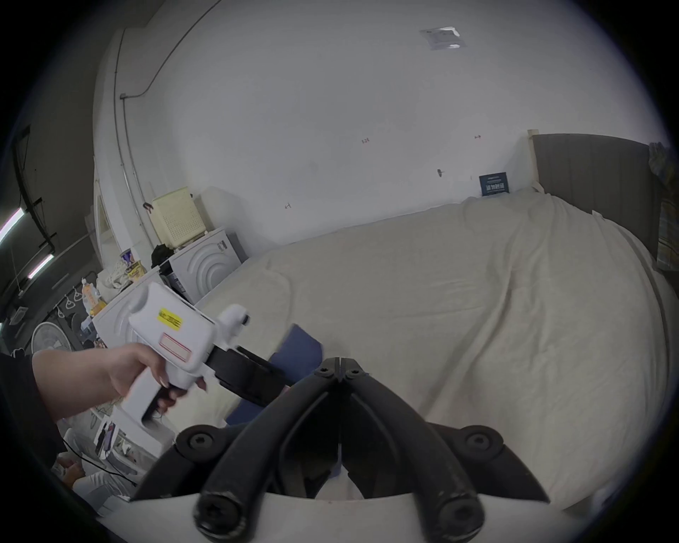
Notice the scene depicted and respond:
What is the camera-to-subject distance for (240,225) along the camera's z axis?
155.6 cm

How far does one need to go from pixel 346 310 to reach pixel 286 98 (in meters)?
1.31

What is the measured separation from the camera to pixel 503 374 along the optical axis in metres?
0.20

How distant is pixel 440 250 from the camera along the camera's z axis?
55.1 centimetres

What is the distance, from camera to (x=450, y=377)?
24.3 cm

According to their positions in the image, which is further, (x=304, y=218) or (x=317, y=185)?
(x=304, y=218)

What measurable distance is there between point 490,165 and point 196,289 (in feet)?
6.49

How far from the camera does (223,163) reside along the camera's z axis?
1289 mm

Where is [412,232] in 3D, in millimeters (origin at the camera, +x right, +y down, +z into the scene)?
(290, -157, 756)

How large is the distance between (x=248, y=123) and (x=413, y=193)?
1.22 metres

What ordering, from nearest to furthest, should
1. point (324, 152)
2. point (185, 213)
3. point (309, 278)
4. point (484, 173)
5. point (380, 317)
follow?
point (380, 317) < point (309, 278) < point (484, 173) < point (324, 152) < point (185, 213)

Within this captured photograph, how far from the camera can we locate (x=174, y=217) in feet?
4.09

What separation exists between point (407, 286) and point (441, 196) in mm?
799

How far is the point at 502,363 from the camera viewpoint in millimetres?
214

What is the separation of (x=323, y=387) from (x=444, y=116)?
122.8cm

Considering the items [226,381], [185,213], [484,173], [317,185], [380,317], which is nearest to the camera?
[226,381]

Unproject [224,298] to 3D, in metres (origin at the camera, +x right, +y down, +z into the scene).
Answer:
(-0.567, 0.130, 0.886)

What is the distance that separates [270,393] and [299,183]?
49.52 inches

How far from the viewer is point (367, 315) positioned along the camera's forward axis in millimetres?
438

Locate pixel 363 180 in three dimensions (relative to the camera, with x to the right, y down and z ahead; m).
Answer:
(0.140, -0.531, 1.081)

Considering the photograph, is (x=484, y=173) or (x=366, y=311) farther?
(x=484, y=173)

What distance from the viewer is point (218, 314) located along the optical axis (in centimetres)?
74.6

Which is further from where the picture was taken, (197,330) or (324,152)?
(324,152)
